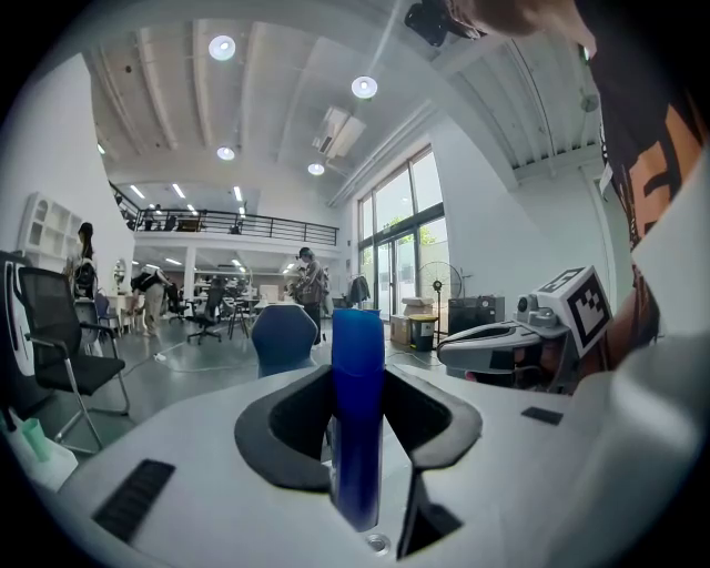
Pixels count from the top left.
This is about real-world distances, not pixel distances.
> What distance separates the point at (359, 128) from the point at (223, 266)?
approx. 7.45 m
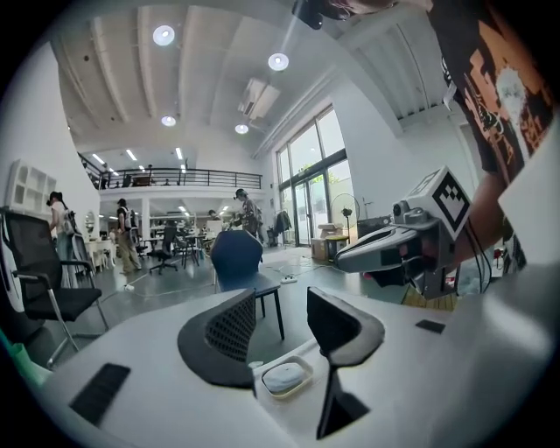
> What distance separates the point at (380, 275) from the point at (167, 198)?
approx. 6.44 m
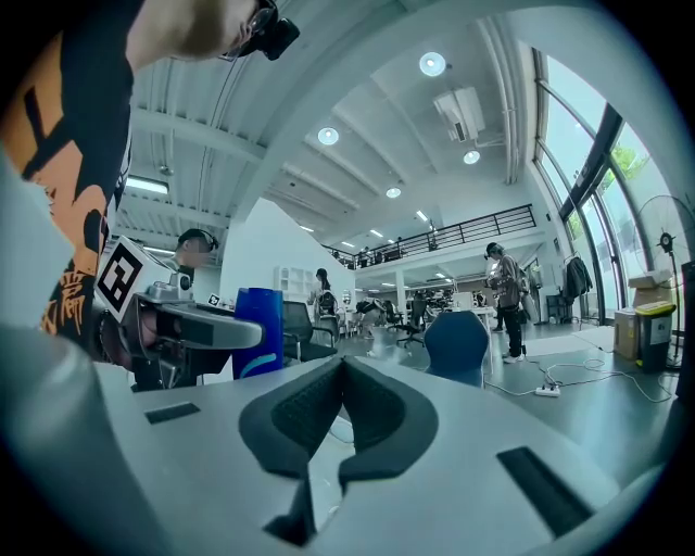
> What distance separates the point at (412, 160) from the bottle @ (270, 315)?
approx. 7.04 m
